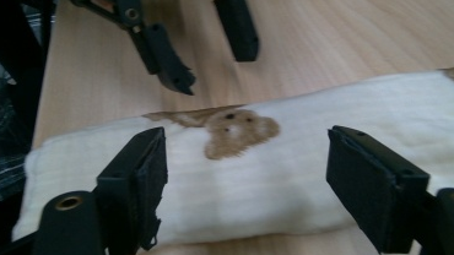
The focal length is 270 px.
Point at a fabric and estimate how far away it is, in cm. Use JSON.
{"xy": [247, 189], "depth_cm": 13.4}
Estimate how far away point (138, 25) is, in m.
0.134
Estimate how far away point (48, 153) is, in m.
0.147
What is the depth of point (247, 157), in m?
0.140
